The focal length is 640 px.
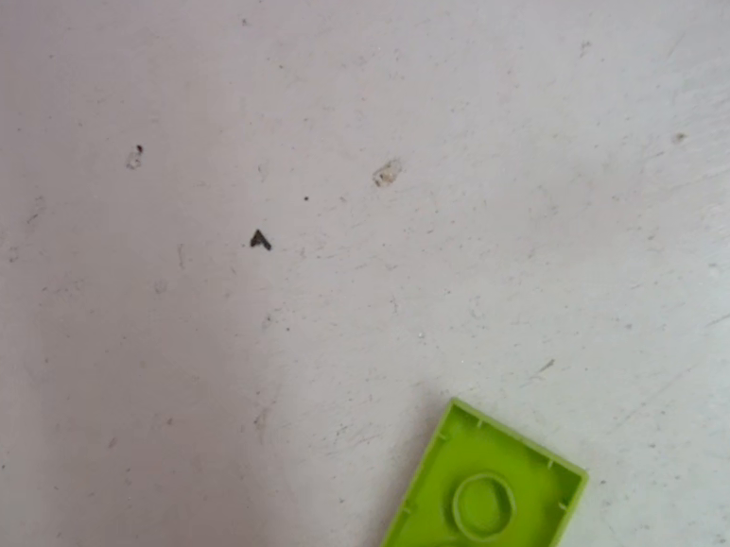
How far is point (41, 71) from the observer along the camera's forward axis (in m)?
0.198

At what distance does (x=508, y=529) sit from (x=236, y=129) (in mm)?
115

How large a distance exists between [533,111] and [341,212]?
0.051m

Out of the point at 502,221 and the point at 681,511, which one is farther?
the point at 502,221

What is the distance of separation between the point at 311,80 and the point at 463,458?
0.098 m

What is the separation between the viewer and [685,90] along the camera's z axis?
141mm

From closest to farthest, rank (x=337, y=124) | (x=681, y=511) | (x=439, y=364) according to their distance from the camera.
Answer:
1. (x=681, y=511)
2. (x=439, y=364)
3. (x=337, y=124)

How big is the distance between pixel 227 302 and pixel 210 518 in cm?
4.9

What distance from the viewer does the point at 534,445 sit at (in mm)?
122

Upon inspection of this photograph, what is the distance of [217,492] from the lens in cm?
15.6

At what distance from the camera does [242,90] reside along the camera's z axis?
177 millimetres

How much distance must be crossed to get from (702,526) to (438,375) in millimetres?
64

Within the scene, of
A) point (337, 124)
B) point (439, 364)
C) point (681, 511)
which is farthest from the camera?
point (337, 124)

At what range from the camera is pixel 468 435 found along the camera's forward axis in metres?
0.130

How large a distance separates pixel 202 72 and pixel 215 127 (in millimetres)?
15

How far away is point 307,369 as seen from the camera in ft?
0.509

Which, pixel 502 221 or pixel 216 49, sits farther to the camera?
pixel 216 49

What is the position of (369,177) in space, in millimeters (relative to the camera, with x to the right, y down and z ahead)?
(2, -22, 161)

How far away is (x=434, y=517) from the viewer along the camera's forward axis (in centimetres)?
13.0

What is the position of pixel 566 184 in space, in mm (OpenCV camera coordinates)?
(47, -19, 145)

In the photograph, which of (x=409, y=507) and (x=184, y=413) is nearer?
(x=409, y=507)

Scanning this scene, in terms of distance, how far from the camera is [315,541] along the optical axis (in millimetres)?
146

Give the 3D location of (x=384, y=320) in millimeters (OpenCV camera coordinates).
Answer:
(5, 11, 152)
